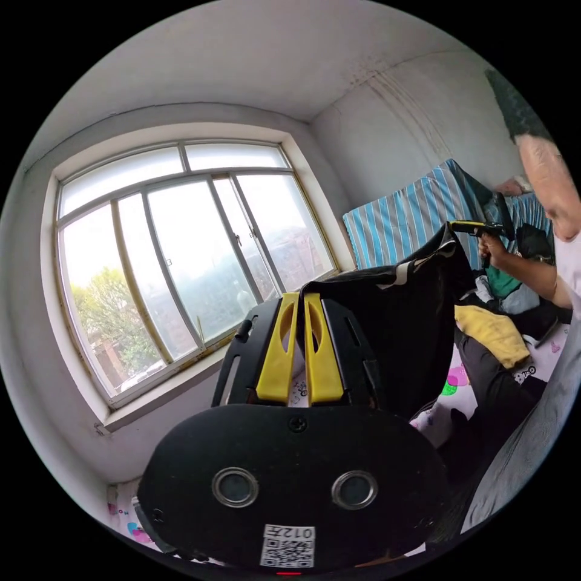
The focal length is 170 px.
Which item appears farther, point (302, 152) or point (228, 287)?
point (302, 152)

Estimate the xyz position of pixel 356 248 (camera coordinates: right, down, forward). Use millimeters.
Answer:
(571, -415, 1426)

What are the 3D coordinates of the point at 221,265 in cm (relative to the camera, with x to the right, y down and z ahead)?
(-45.6, -18.6, 103.3)

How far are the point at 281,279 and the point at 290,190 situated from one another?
0.911 metres

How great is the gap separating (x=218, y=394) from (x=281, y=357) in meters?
0.033

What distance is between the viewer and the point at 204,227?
98.0 cm

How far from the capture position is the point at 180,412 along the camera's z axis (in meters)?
0.583

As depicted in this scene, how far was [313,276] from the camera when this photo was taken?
1.538 metres

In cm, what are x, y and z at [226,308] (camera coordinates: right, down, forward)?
(-41.3, 8.4, 102.6)

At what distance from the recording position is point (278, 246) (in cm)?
133.8

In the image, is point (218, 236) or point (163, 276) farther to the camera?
point (218, 236)

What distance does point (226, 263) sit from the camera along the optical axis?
1.052 meters

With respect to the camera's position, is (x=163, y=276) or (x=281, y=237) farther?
(x=281, y=237)

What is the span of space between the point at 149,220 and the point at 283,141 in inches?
62.11

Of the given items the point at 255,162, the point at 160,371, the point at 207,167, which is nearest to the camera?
the point at 160,371

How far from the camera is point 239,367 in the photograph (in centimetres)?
7.1

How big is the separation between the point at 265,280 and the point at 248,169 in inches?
38.70

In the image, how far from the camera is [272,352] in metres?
0.078

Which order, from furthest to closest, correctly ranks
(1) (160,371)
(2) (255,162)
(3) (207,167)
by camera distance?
(2) (255,162) > (3) (207,167) > (1) (160,371)

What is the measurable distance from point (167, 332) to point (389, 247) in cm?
160.1

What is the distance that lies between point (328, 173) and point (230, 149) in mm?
1019

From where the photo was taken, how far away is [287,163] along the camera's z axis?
1.484m

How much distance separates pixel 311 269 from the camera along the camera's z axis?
5.017 feet
